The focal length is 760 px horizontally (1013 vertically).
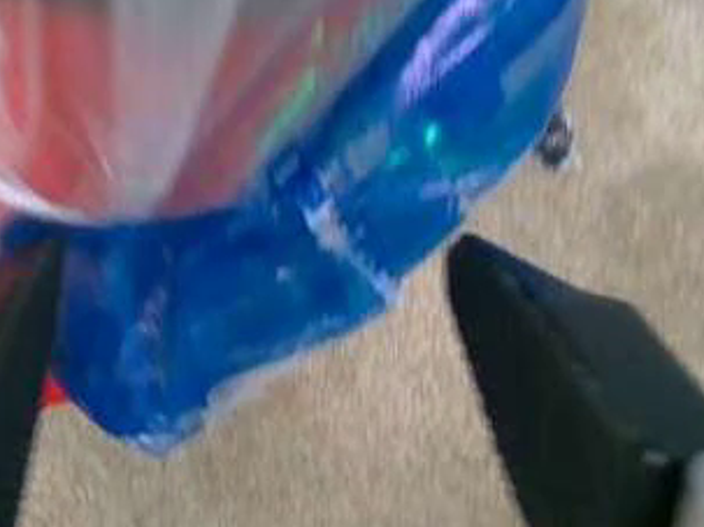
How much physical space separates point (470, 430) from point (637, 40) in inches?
10.87

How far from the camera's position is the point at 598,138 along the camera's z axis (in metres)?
0.539

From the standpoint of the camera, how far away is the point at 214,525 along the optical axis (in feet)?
1.251

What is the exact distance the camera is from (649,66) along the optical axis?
576 mm

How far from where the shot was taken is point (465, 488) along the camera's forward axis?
16.35 inches

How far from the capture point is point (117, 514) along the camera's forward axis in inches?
14.67

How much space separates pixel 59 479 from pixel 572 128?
1.207 feet

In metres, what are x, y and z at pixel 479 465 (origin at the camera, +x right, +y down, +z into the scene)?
(0.066, 0.081, 0.423)

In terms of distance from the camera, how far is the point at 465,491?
0.414m

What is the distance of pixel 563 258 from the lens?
49.3 cm

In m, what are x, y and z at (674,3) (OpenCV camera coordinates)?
(0.228, -0.141, 0.606)

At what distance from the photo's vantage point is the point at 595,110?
0.550 m

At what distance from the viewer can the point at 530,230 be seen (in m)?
0.499

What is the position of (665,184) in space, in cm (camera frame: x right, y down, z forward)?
(19.5, -3.7, 53.0)
